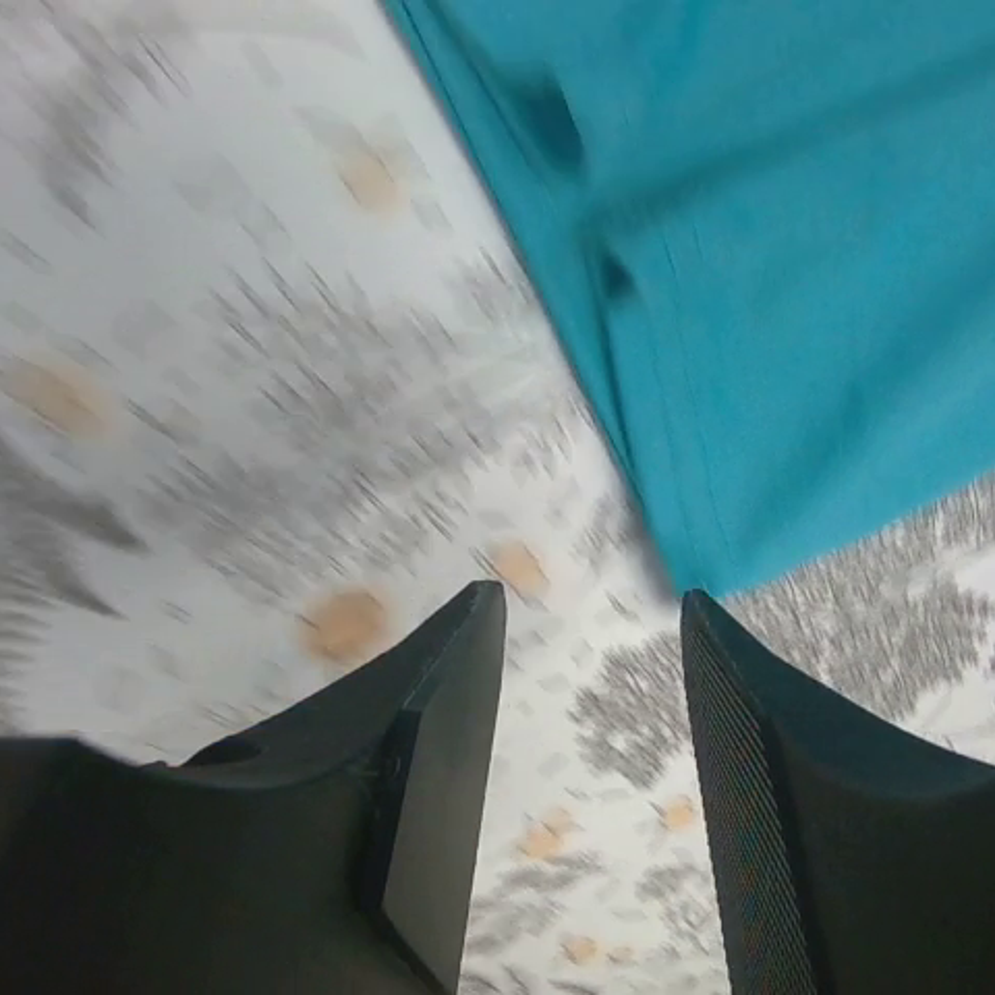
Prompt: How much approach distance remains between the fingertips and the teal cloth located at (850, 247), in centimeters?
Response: 9.0 cm forward.

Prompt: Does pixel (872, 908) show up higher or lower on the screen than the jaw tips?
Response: In the picture, pixel (872, 908) appears lower than the jaw tips.

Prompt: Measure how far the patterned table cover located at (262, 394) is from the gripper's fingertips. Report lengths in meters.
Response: The fingertips are 0.085 m from the patterned table cover located at (262, 394).

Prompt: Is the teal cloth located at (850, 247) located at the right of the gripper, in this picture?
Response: yes

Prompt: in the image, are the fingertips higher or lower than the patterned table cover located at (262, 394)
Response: The fingertips are lower in the image.

